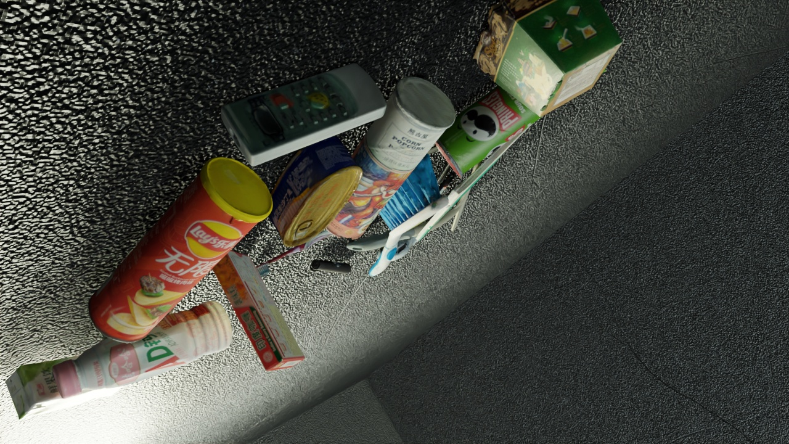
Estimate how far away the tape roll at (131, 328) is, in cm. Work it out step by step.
Edge pixels: (106, 320), (156, 325)
Actual size across the view ~ 6.2 cm
Size in the image = sqrt((156 - 106)**2 + (325 - 320)**2) = 50 px
Focal length ~ 570 px
Depth = focal length * actual size / size in the image = 570 * 6.2 / 50 = 70.7 cm
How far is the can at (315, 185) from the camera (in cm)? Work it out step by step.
Edge pixels: (345, 146), (278, 233)
Actual size across the view ~ 12.3 cm
Size in the image = sqrt((345 - 278)**2 + (233 - 146)**2) = 110 px
Depth = focal length * actual size / size in the image = 570 * 12.3 / 110 = 63.7 cm
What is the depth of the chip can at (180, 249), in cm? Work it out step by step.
Edge pixels: (97, 329), (254, 171)
Actual size across the view ~ 21.4 cm
Size in the image = sqrt((254 - 97)**2 + (329 - 171)**2) = 223 px
Depth = focal length * actual size / size in the image = 570 * 21.4 / 223 = 54.7 cm
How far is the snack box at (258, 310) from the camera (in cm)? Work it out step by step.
Edge pixels: (228, 253), (289, 368)
Actual size across the view ~ 15.9 cm
Size in the image = sqrt((289 - 228)**2 + (368 - 253)**2) = 130 px
Depth = focal length * actual size / size in the image = 570 * 15.9 / 130 = 69.7 cm
